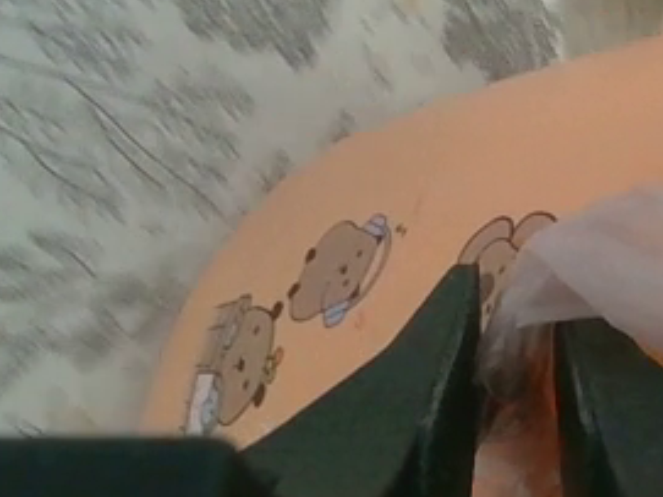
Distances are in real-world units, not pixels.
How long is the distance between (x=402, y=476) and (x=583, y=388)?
2.7 cm

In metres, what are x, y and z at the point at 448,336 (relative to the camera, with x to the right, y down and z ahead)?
(0.013, 0.009, 0.114)

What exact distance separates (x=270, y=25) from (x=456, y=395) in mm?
225

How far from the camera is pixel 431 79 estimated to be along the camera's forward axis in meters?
0.346

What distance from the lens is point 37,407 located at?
0.901ft

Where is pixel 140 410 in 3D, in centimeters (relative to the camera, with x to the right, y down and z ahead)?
(-4.7, 4.1, 28.9)

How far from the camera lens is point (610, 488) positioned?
7.3 centimetres

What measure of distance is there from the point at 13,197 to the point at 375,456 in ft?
0.680

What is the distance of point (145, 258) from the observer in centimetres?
29.0

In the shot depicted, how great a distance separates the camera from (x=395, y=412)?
0.093m

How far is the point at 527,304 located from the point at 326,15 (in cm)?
21.5

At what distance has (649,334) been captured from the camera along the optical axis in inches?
4.37

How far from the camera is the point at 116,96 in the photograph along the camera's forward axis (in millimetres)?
286

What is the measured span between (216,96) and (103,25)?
0.117 ft

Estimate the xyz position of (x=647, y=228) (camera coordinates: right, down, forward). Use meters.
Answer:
(0.036, -0.002, 0.118)

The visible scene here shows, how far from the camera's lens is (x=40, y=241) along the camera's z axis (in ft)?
0.904

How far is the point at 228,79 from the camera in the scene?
30.5cm
